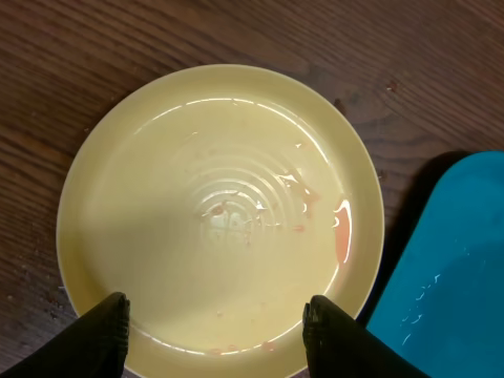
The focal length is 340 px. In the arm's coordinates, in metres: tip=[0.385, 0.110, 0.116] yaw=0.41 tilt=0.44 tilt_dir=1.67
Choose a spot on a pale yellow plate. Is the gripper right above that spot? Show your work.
Pale yellow plate: pixel (221, 209)
Where the gripper would land: (190, 237)
Offset right in the picture: about 0.019 m
Offset up in the picture: about 0.018 m
Picture right, in the arm's axes = (cos(yaw), sin(yaw)) = (cos(0.41), sin(0.41)) = (0.917, 0.399)
Picture up, in the arm's axes = (-sin(yaw), cos(yaw)) = (-0.399, 0.917)
Move = offset right * picture right + offset up * picture up = 0.019 * (0.917, 0.399) + 0.018 * (-0.399, 0.917) = (0.010, 0.024) m
Target = tip + move = (0.385, 0.110) + (0.010, 0.024) = (0.395, 0.134) m
Length of the move = sqrt(0.010^2 + 0.024^2) = 0.026 m
Lined up (within 0.02 m)? 0.026 >= 0.02, so no
